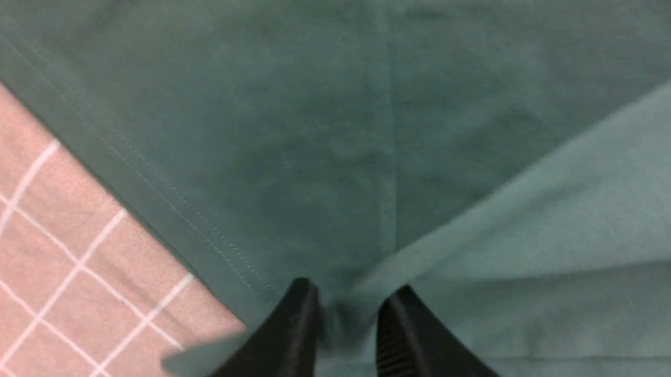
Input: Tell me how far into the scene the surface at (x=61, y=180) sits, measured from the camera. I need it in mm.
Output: Roughly 201 millimeters
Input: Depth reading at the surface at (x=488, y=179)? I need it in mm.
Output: Roughly 162 millimeters
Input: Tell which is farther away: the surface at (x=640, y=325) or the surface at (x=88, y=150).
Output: The surface at (x=88, y=150)
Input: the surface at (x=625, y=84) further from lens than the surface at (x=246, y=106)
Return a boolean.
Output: False
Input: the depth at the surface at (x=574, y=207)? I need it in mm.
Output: Roughly 154 millimeters
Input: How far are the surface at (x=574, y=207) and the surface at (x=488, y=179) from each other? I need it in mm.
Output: Roughly 28 millimeters
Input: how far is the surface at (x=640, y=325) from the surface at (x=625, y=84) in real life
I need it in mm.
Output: Roughly 83 millimeters
